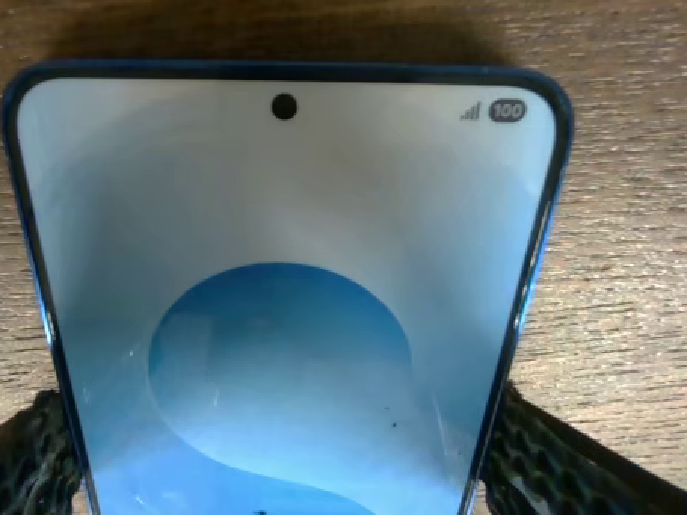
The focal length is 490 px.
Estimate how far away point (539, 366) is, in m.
0.090
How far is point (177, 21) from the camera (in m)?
0.065
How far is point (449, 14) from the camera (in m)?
0.065
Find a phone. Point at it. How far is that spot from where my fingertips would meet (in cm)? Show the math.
Where the fingertips would meet: pixel (279, 417), depth ≈ 9.5 cm
Phone: pixel (286, 213), depth ≈ 6.5 cm
Ahead = object depth - fingertip depth = 6.5 - 9.5 = -3.0 cm
Right of the fingertips ≈ 0.1 cm
Down from the fingertips ≈ -3.8 cm
Total distance = sqrt(ahead^2 + right^2 + down^2) = sqrt((-3.0)^2 + 0.1^2 + (-3.8)^2) = 4.8 cm
